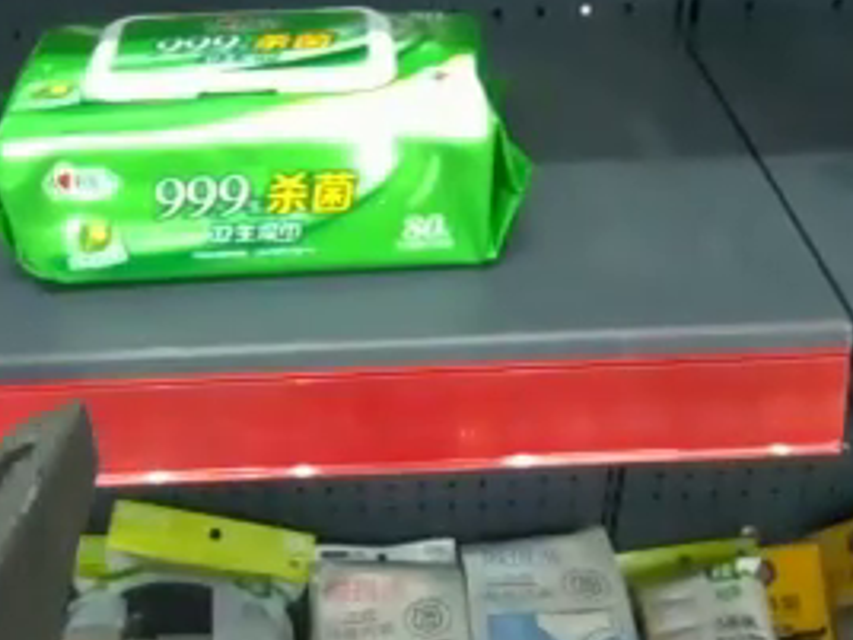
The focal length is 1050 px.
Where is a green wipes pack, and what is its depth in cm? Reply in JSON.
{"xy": [253, 148], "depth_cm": 37.8}
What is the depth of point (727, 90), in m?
0.540
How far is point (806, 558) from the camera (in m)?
0.822
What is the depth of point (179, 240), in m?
0.399
